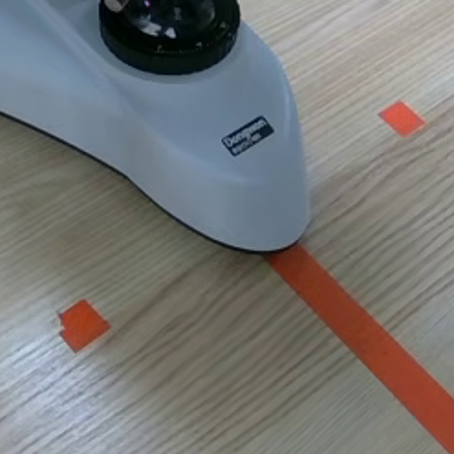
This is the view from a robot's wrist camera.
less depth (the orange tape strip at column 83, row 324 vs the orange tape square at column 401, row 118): orange tape strip
